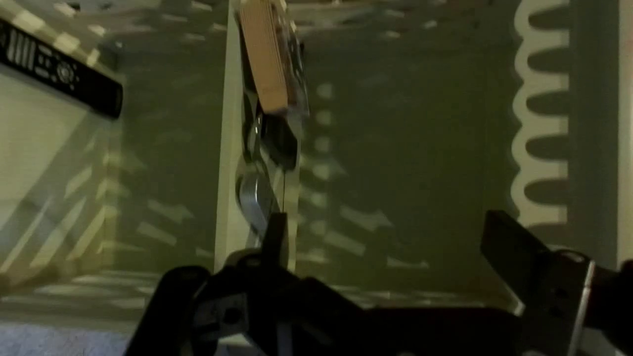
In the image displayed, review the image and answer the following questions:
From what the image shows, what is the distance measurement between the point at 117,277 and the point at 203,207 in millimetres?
159

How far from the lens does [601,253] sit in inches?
11.32

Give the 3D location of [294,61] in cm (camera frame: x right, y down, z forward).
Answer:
(-3.0, -14.6, 44.3)

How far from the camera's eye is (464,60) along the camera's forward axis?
0.539 m

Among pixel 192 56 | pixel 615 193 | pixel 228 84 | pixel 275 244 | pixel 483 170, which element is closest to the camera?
pixel 275 244

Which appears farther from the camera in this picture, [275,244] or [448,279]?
[448,279]

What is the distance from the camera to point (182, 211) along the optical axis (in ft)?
1.949

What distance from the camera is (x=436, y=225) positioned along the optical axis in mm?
534

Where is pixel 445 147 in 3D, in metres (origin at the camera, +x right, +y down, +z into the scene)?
(0.187, -0.049, 0.537)

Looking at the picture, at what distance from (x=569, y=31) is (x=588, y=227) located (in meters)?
0.170

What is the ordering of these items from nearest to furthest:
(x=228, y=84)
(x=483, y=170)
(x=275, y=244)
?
(x=275, y=244) < (x=228, y=84) < (x=483, y=170)

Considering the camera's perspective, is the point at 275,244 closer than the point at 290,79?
Yes

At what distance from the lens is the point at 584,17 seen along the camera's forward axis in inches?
12.38

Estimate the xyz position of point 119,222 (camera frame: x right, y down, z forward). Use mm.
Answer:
(-336, 70, 611)

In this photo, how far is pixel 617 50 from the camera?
0.293 metres

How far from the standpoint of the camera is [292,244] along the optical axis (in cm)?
56.1

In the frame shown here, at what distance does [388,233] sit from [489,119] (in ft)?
0.728

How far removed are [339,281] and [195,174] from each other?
28.8cm

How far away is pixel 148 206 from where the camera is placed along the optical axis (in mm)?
605

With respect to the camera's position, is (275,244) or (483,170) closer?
(275,244)

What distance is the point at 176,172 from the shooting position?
600mm

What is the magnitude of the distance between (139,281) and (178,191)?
14.9 cm

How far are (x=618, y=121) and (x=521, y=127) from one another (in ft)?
0.220
